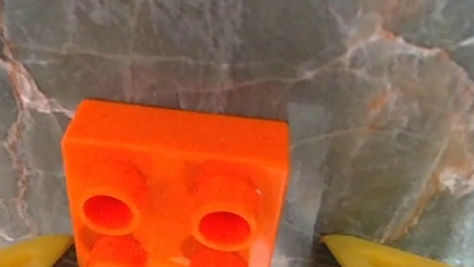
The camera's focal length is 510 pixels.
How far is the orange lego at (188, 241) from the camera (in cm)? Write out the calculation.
True span ≈ 3.0 cm
Opposite edges: (76, 241), (274, 241)
Span in pixels = 274 - 76 = 198 px
Distance = focal length * true span / span in pixels = 510 * 3.0 / 198 = 7.7 cm
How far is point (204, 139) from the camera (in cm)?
7.1
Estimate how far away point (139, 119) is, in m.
0.074
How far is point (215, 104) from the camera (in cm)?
7.5
